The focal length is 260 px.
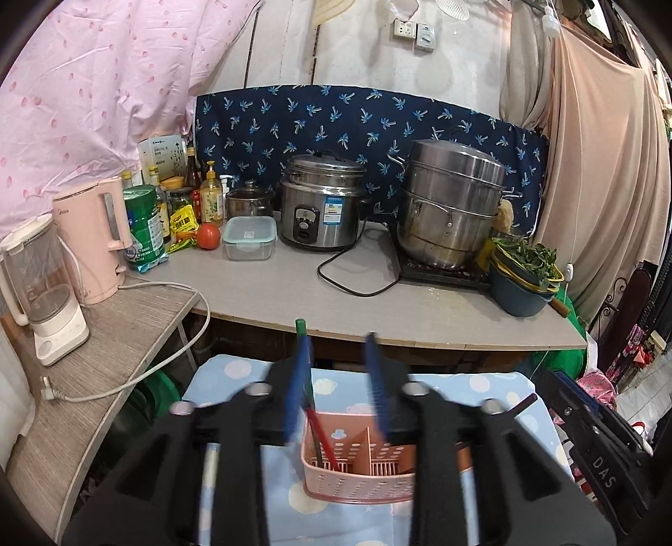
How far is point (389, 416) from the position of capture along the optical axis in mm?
68

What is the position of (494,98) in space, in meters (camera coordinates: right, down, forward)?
(0.687, -0.755, 0.773)

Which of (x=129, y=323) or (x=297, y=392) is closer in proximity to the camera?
(x=297, y=392)

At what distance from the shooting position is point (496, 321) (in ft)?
1.82

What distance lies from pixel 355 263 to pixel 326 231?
0.398 ft

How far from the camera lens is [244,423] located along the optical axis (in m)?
0.06

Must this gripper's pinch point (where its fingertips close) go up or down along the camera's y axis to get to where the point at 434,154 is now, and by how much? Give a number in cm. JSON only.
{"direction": "up", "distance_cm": 31.8}

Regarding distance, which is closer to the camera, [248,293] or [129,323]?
[129,323]

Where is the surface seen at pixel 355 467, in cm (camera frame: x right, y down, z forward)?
(2.4, 24.5, 25.6)

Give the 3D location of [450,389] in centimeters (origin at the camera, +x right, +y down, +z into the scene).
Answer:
(20.8, 21.5, 40.6)

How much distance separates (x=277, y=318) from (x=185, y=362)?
30.8cm

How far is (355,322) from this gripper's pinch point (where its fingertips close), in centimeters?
38.2

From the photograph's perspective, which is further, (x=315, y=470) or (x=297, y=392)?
(x=315, y=470)

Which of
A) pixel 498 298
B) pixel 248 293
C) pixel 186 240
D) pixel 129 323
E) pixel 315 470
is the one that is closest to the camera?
pixel 315 470

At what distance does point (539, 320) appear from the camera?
57.1cm

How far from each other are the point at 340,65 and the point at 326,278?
2.775 feet

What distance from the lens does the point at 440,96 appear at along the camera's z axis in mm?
808

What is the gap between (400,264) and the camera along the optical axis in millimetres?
659

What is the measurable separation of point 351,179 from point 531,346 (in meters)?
0.64

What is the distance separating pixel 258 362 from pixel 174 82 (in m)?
0.93

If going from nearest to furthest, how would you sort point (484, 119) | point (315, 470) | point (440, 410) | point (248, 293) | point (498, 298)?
point (440, 410)
point (315, 470)
point (248, 293)
point (498, 298)
point (484, 119)

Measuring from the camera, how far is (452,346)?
0.48 m

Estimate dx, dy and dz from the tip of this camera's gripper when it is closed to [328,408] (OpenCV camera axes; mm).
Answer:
(-13, 179, 235)

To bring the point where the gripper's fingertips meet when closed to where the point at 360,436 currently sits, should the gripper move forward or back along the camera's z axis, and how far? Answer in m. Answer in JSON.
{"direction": "forward", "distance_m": 0.106}

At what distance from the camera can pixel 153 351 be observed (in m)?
0.33

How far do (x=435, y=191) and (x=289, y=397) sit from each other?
602 millimetres

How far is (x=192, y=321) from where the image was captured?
22.42 inches
